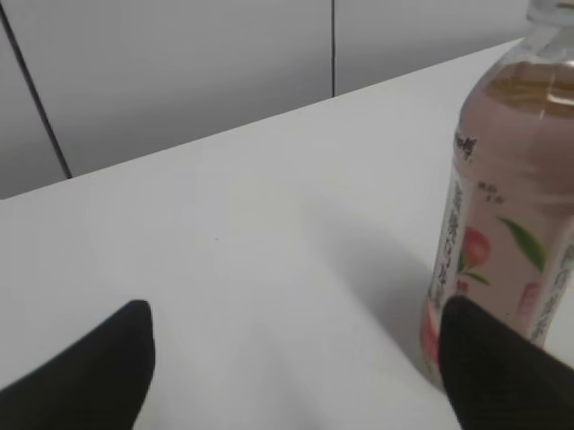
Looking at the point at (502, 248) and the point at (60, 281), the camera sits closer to the point at (502, 248).
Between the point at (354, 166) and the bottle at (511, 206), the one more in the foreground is the bottle at (511, 206).
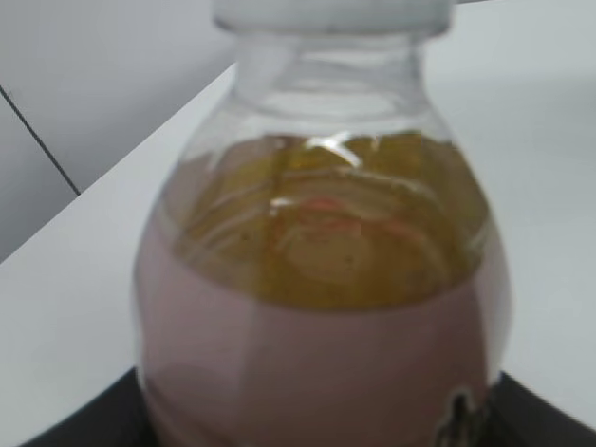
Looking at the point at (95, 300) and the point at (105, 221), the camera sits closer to the point at (95, 300).
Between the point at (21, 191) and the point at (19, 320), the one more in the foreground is the point at (19, 320).
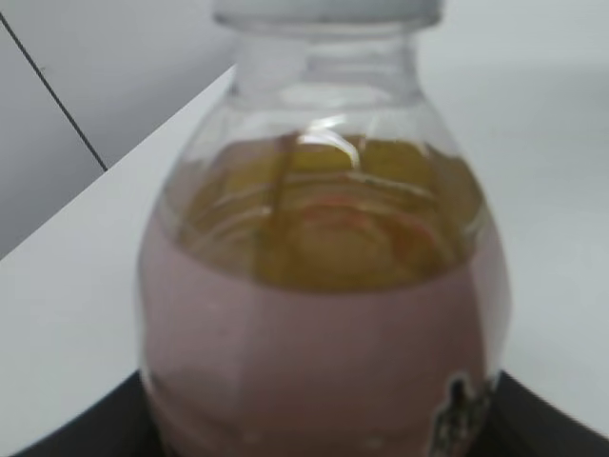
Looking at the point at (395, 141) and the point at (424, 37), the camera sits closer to the point at (395, 141).
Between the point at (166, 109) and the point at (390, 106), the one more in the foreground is the point at (390, 106).
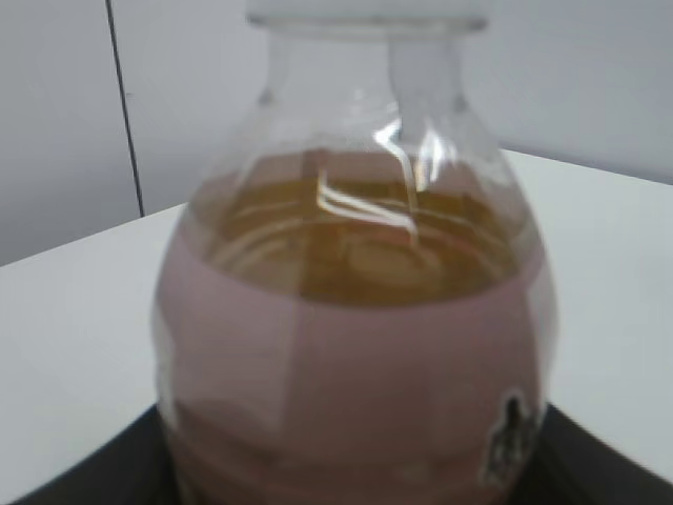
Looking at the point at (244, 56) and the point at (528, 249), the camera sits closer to the point at (528, 249).
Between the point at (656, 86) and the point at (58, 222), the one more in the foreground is the point at (58, 222).
